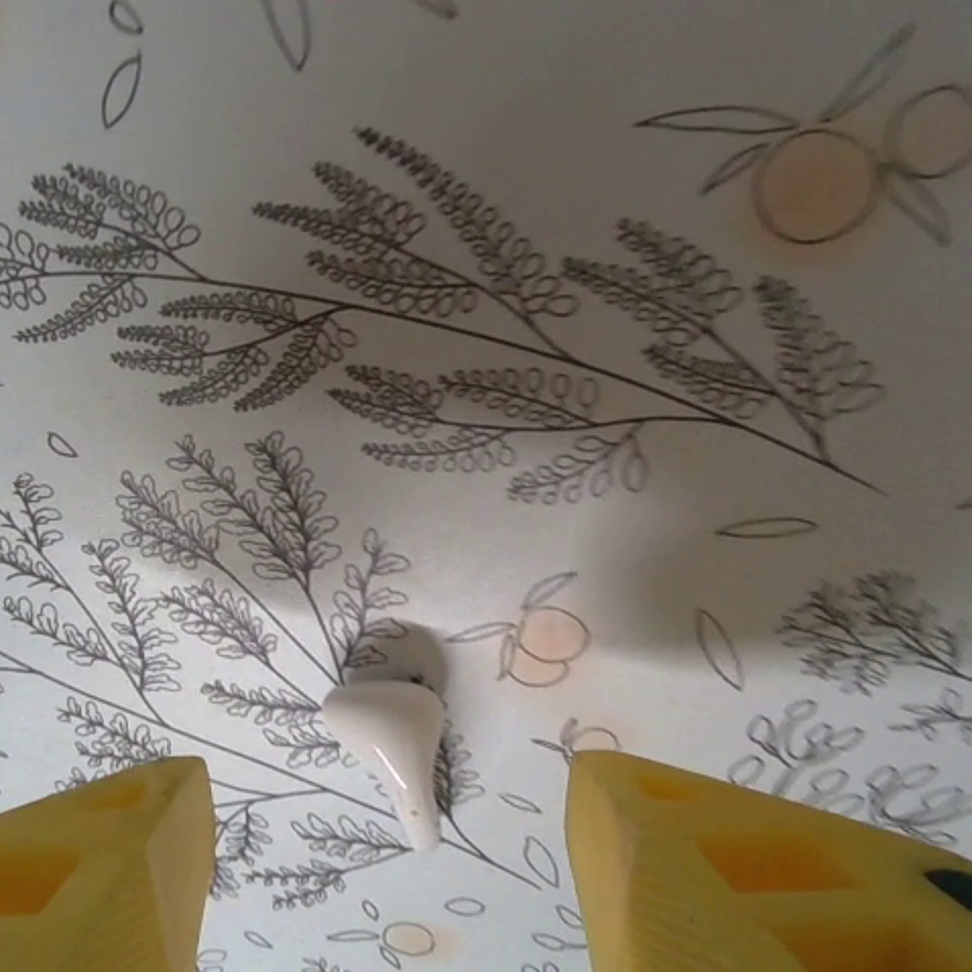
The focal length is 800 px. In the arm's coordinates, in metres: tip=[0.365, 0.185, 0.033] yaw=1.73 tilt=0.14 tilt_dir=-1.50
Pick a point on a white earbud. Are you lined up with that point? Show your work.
White earbud: pixel (395, 739)
Spot straight below the gripper: (403, 703)
Error right in the image ≈ -0.002 m
Error up in the image ≈ -0.005 m
Image right, in the arm's axes = (cos(yaw), sin(yaw)) = (cos(1.73), sin(1.73)) = (-0.159, 0.987)
Image up, in the arm's axes = (-sin(yaw), cos(yaw)) = (-0.987, -0.159)
Move = error right × image right + error up × image up = -0.002 × (-0.159, 0.987) + (-0.005) × (-0.987, -0.159) = (0.005, -0.001) m
Goal = tip + move = (0.365, 0.185) + (0.005, -0.001) = (0.370, 0.184) m
Distance to move = √(0.005² + (-0.001)²) = 0.005 m
Lined up (within 0.02 m)? 0.005 < 0.02, so yes
